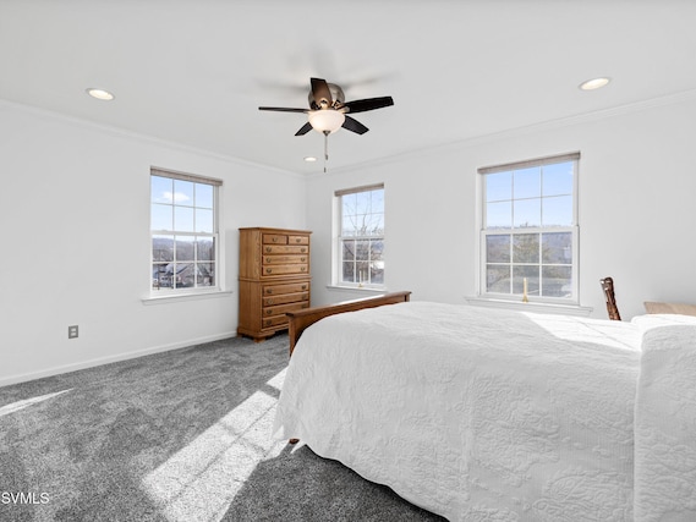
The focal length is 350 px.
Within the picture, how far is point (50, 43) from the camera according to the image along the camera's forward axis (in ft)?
6.56

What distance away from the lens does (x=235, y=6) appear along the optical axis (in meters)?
1.76

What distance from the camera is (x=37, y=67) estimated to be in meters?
2.26

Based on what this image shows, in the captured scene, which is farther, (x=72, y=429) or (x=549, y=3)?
(x=72, y=429)

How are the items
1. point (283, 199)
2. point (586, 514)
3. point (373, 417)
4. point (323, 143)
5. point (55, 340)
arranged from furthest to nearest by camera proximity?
1. point (283, 199)
2. point (323, 143)
3. point (55, 340)
4. point (373, 417)
5. point (586, 514)

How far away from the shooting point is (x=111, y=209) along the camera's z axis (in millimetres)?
3426

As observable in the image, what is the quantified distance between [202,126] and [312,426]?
117 inches

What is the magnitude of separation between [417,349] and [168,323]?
330 centimetres

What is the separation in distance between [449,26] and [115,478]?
9.79 ft

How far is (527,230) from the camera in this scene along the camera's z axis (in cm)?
368

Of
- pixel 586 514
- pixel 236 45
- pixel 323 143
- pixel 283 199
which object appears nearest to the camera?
pixel 586 514

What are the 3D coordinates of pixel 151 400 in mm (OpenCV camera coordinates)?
(-1505, 1064, 2566)

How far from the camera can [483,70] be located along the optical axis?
2424 millimetres

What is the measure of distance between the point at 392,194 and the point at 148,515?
3.92m

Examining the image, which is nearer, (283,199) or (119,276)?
(119,276)

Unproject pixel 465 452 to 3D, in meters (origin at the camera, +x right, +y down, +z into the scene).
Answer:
(0.47, 0.77, 1.40)

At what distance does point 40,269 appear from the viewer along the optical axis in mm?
2986

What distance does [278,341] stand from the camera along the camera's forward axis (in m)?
4.32

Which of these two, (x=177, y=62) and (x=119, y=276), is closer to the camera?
(x=177, y=62)

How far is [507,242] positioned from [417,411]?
281cm

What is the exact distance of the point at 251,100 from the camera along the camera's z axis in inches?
110

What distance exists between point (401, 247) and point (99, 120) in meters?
3.51

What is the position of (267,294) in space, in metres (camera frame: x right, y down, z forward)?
(-1.04, 0.43, 4.39)
